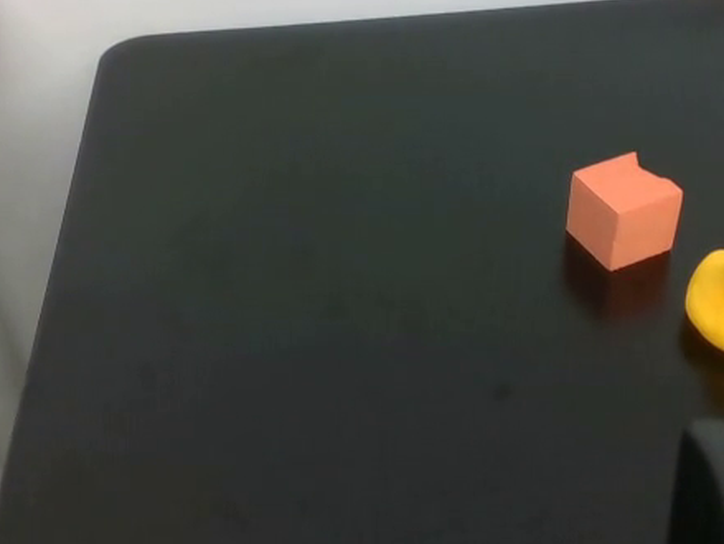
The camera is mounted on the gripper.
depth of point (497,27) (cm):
68
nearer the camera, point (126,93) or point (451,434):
point (451,434)
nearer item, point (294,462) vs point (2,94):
point (294,462)
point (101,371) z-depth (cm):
46
